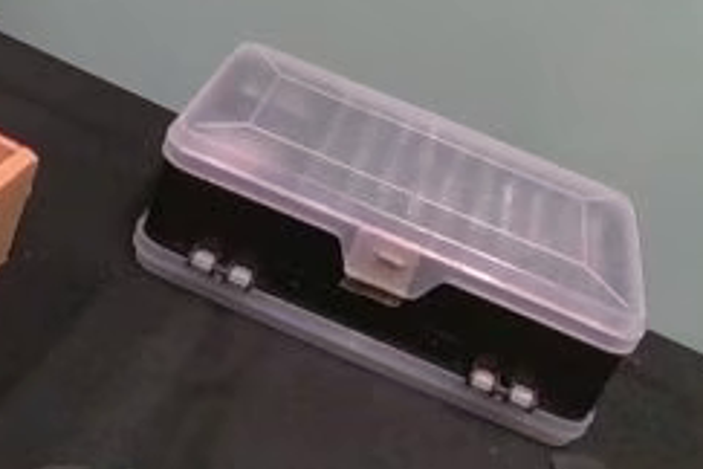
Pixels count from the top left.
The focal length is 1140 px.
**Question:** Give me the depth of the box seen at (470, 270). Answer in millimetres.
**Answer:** 344 millimetres

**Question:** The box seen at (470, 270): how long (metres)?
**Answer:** 0.153 metres

